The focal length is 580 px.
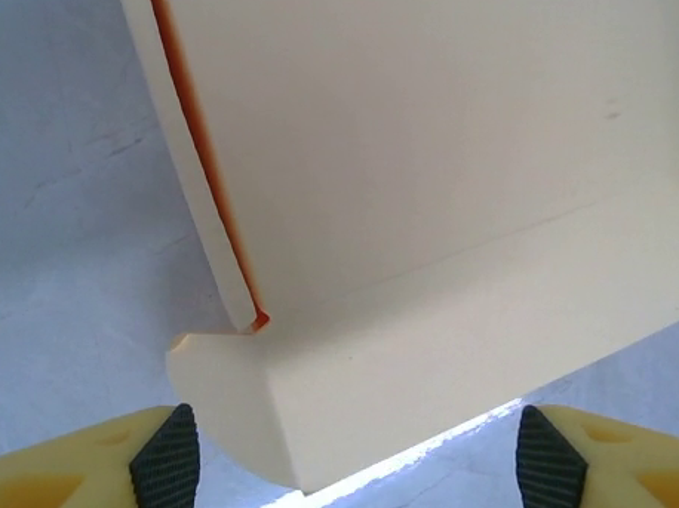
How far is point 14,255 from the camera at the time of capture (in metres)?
0.14

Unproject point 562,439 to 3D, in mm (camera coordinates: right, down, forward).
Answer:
(29, 24, 76)

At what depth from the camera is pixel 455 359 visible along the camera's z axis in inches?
5.26

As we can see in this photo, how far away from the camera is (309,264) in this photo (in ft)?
0.39

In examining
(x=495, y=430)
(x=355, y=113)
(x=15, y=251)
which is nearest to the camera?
(x=355, y=113)

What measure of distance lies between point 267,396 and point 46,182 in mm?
76

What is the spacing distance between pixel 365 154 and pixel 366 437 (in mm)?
61

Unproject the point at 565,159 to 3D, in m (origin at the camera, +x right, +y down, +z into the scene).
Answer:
(0.054, -0.023, 0.136)

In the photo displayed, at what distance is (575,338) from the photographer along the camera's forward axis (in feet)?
0.47

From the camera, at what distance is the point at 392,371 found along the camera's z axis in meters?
0.13

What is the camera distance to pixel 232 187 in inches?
4.48

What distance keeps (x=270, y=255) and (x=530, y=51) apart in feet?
0.25

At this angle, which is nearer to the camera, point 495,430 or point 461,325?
point 461,325

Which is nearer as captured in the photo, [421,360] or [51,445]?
[51,445]

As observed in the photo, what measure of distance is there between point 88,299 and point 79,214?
22 mm

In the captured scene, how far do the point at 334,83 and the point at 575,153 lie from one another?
0.06 m

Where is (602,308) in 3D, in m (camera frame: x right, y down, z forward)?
(0.066, 0.014, 0.145)

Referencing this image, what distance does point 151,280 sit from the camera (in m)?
0.15

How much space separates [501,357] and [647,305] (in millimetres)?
44

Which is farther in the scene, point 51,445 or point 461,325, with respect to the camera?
point 461,325

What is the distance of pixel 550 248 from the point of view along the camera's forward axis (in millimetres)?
138

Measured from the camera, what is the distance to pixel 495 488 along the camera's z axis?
0.19 m

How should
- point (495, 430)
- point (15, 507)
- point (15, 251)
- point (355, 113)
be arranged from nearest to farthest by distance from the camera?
point (15, 507)
point (355, 113)
point (15, 251)
point (495, 430)
